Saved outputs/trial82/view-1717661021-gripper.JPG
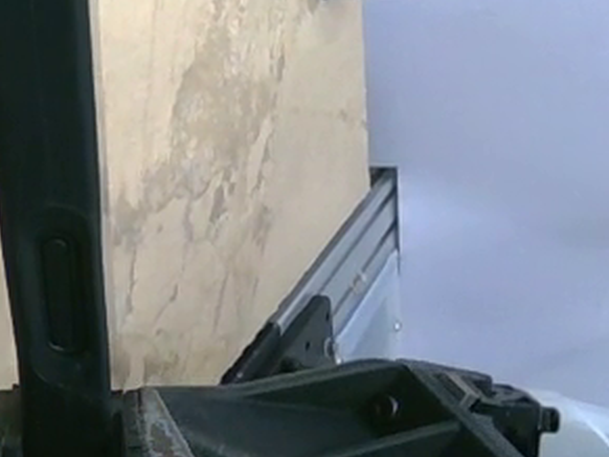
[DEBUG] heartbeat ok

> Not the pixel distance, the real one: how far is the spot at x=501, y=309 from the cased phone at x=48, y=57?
It's about 0.737 m.
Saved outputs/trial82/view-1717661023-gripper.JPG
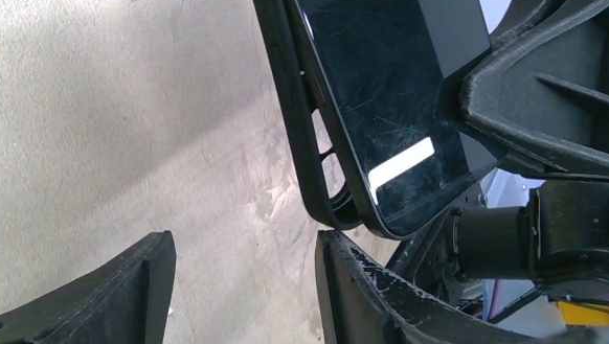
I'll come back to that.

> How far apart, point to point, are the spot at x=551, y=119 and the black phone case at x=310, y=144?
~0.094 m
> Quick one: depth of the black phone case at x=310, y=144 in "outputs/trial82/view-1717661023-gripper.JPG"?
0.121 m or so.
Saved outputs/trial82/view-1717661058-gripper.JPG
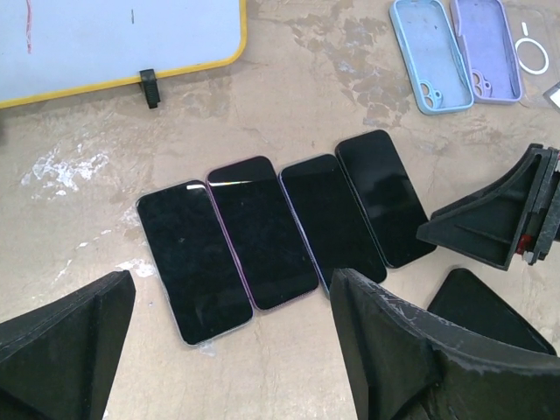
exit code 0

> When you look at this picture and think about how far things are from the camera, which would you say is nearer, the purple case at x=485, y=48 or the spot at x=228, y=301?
That would be the spot at x=228, y=301.
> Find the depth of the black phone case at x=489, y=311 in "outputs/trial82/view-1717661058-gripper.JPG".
It's 0.424 m away.
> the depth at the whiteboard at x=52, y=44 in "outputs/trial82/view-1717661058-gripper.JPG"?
The whiteboard at x=52, y=44 in "outputs/trial82/view-1717661058-gripper.JPG" sits about 0.297 m away.
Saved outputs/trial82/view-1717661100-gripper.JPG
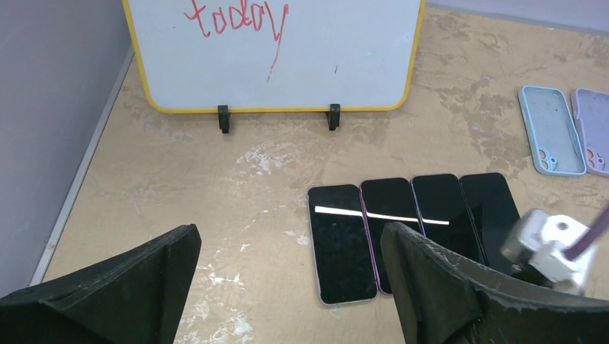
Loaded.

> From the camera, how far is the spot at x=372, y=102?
0.435 m, roughly.
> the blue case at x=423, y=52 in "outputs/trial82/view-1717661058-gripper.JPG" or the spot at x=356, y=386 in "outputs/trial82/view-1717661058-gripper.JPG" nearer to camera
Closer: the spot at x=356, y=386 in "outputs/trial82/view-1717661058-gripper.JPG"
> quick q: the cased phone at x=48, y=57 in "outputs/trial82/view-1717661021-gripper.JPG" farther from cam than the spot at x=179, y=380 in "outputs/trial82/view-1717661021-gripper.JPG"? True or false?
false
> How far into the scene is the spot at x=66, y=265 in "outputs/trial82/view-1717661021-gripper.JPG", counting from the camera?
The spot at x=66, y=265 in "outputs/trial82/view-1717661021-gripper.JPG" sits about 0.099 m away.
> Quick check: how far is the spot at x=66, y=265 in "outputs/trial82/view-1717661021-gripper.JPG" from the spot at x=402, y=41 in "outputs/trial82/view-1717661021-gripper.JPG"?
Around 0.657 m.
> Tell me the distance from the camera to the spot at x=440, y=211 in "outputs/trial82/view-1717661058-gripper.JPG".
That's 0.388 m.
